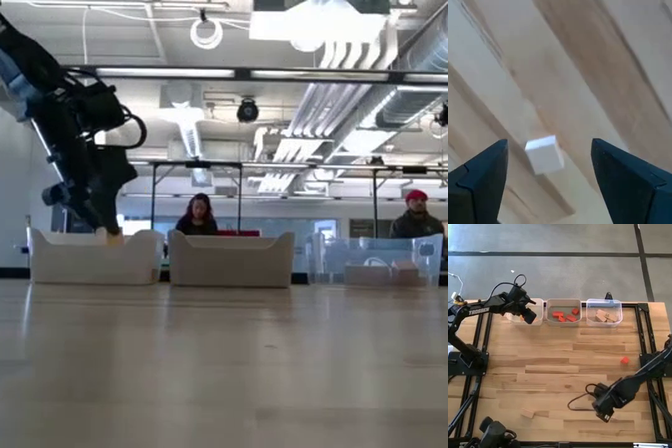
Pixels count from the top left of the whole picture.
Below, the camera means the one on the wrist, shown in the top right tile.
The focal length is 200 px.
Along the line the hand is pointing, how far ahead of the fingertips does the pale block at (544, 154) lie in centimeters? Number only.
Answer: 8.5
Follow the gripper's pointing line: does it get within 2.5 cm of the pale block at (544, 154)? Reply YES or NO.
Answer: NO.
